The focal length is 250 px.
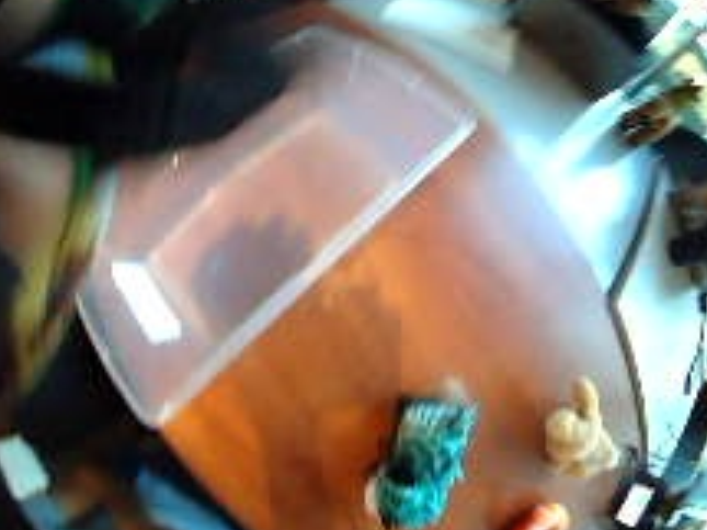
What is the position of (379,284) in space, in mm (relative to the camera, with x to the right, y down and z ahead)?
(28, 21, 260)

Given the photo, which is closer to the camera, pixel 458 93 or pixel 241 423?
pixel 241 423

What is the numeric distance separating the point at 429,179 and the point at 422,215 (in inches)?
2.00

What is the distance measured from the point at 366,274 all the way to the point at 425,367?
118 mm

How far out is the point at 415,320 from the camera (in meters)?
0.255

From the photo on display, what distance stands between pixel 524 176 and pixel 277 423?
45.2cm

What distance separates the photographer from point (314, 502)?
205 millimetres

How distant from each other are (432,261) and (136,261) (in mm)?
346

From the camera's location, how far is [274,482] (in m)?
0.207

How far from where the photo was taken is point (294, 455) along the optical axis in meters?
0.217

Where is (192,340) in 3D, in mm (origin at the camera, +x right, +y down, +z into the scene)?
(-166, 76, 221)

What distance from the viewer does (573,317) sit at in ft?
0.888

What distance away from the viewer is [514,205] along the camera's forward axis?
29.5 cm

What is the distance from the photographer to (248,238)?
247 millimetres

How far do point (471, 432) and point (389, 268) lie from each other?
217 millimetres

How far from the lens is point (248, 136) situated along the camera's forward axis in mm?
269

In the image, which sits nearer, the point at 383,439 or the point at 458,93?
the point at 383,439

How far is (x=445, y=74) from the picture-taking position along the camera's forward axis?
0.337m

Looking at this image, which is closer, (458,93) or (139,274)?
(139,274)

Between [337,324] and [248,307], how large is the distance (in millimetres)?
91

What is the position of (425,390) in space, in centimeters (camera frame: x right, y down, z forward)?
(7.8, 13.4, 24.1)
